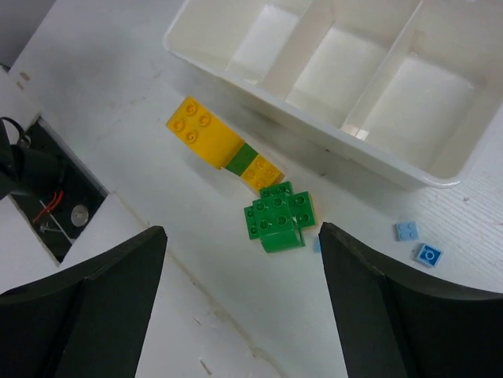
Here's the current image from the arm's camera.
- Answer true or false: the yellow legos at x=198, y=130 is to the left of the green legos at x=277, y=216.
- true
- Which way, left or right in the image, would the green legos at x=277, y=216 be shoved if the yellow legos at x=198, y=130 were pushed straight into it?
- right
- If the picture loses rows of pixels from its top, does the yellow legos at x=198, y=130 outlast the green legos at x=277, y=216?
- no
